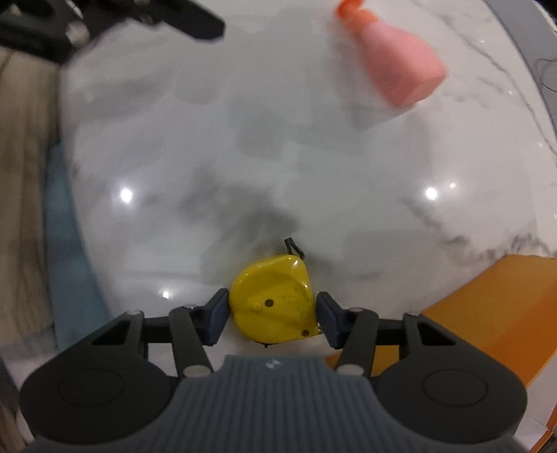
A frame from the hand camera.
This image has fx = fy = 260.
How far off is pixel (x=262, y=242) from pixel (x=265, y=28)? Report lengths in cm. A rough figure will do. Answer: Estimated: 17 centimetres.
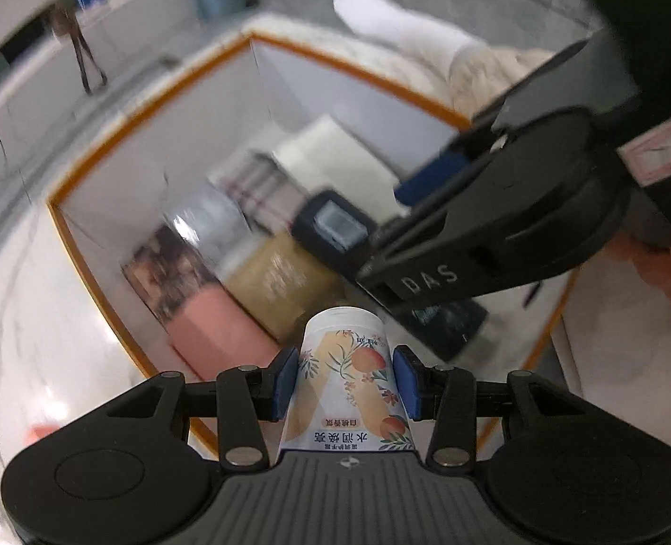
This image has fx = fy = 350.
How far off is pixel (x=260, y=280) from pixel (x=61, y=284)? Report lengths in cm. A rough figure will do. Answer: Estimated: 25 centimetres.
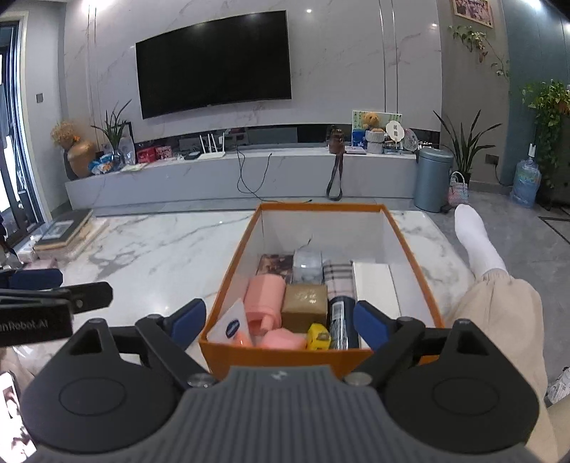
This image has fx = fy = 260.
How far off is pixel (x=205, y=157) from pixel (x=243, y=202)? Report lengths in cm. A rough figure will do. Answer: Estimated: 45 centimetres.
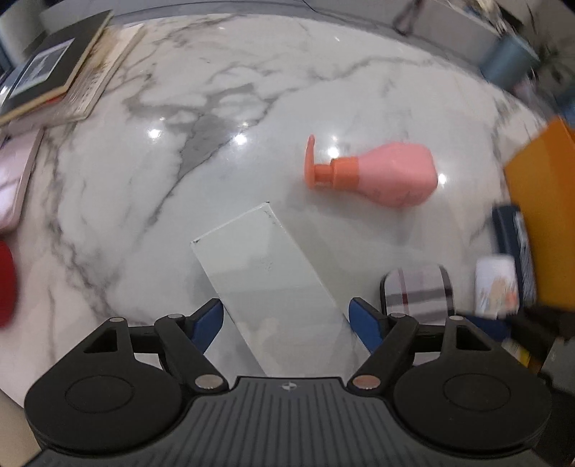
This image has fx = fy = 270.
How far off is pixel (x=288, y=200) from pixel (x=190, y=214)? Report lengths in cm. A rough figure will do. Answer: Estimated: 8 centimetres.
